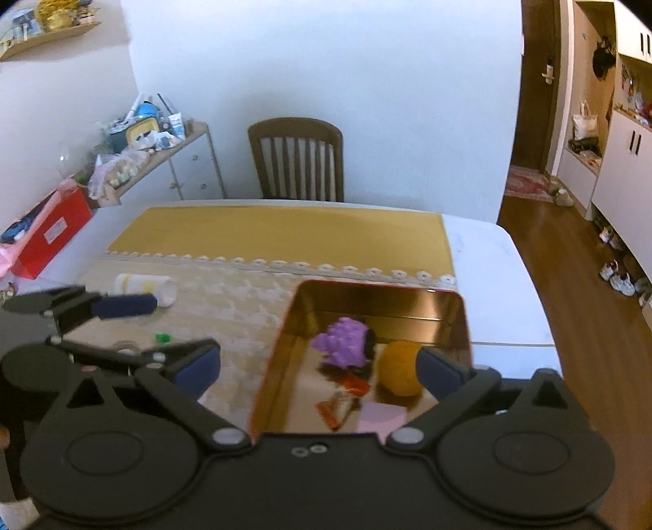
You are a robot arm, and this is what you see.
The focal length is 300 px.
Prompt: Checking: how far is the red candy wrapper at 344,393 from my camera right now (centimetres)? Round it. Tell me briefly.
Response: The red candy wrapper at 344,393 sits 27 cm from the camera.

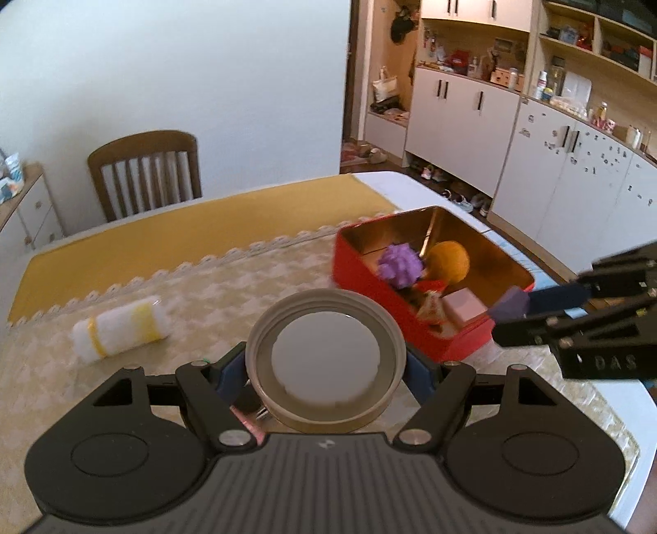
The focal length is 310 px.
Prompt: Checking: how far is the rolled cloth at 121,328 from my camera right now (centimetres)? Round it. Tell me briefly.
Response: The rolled cloth at 121,328 sits 25 cm from the camera.

